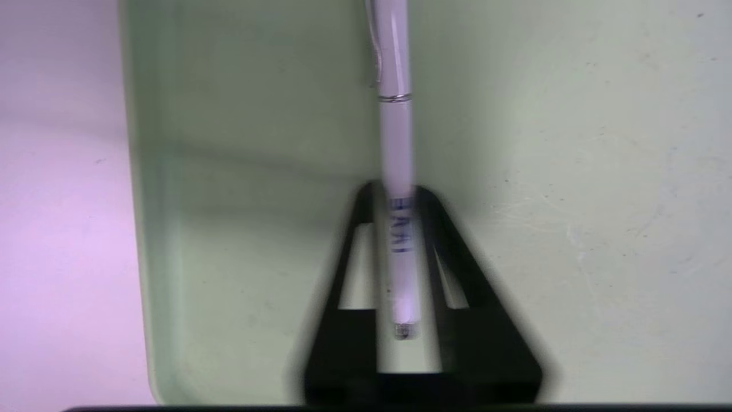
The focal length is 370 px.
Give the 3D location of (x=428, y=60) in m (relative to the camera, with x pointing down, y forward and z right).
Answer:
(-0.039, 0.096, 0.016)

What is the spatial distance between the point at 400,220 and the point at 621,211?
72 mm

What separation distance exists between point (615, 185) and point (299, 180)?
95 millimetres

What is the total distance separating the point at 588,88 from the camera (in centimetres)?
9.8

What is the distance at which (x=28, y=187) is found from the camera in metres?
0.118

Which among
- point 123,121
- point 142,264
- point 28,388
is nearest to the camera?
point 123,121

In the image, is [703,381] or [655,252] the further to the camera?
[703,381]

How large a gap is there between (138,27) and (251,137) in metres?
0.039

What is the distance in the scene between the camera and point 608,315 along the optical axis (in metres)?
0.133

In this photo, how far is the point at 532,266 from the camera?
0.407ft

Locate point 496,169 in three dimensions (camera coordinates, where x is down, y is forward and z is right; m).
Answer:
(-0.011, 0.109, 0.039)

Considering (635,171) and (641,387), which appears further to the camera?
(641,387)

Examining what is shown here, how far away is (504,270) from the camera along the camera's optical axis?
125mm

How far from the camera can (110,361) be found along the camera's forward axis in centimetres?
15.3

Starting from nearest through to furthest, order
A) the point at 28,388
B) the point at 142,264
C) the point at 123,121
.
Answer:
the point at 123,121 < the point at 142,264 < the point at 28,388

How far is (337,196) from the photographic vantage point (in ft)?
0.375

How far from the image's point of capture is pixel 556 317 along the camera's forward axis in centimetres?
13.4

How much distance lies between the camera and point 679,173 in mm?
108

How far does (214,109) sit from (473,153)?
75 millimetres

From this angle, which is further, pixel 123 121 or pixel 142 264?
pixel 142 264

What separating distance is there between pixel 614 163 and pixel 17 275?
0.206 metres

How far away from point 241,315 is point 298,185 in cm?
5.8

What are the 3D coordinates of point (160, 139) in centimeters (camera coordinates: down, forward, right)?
(-2.0, 10.7, -6.0)
